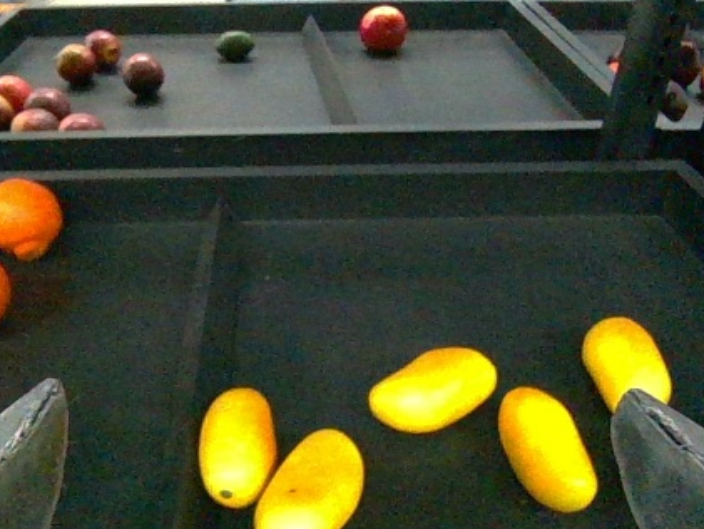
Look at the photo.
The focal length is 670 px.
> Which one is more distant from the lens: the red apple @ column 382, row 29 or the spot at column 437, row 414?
the red apple @ column 382, row 29
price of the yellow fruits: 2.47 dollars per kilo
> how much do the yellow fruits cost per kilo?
2.47 dollars
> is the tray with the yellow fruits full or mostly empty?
mostly empty
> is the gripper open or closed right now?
the gripper is open, with its two fingers far apart.
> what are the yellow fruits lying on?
a black display tray
